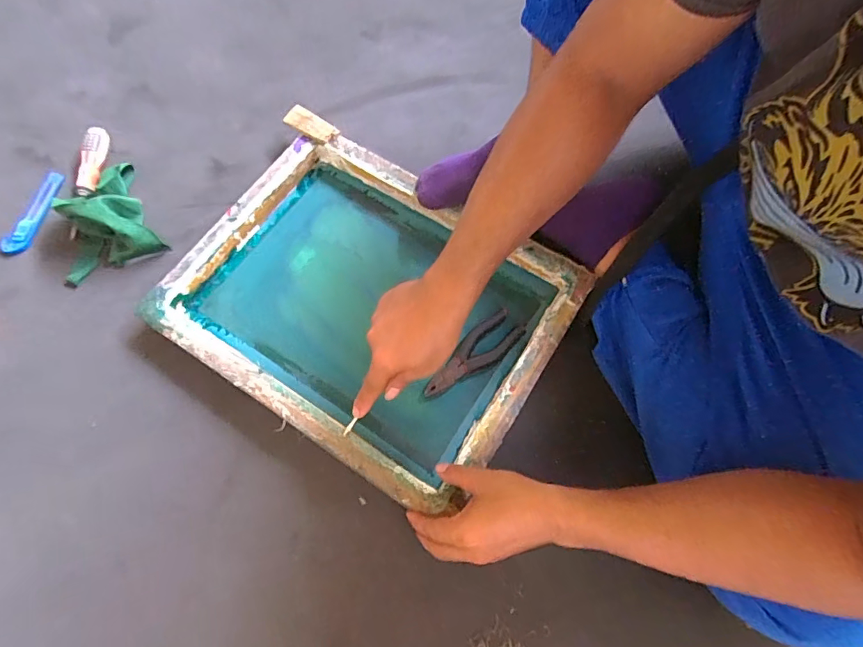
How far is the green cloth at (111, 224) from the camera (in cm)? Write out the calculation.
Endpoints: (65, 285), (166, 244)
Actual size ≈ 15.1 cm
Size in the image = sqrt((166 - 65)^2 + (285 - 244)^2) = 109 px
Focal length ≈ 460 px
Distance = focal length * actual size / size in the image = 460 * 15.1 / 109 = 63.7 cm
